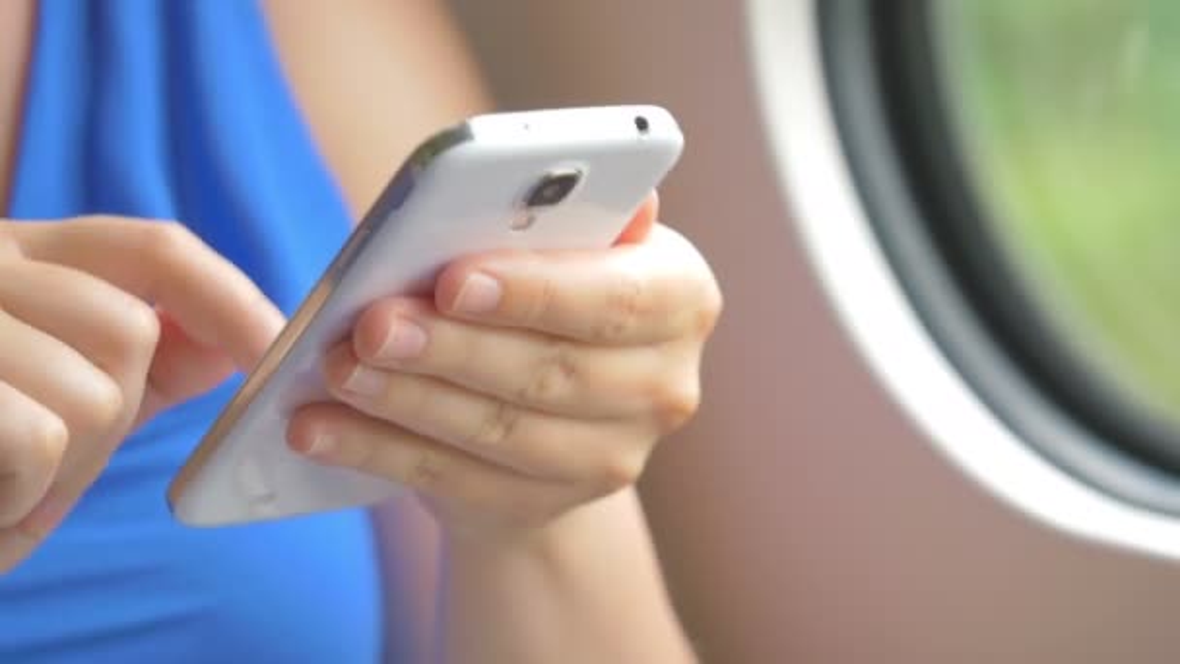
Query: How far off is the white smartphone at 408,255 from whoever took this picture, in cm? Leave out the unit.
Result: 52.6
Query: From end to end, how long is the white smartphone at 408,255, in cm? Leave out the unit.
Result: 13.5
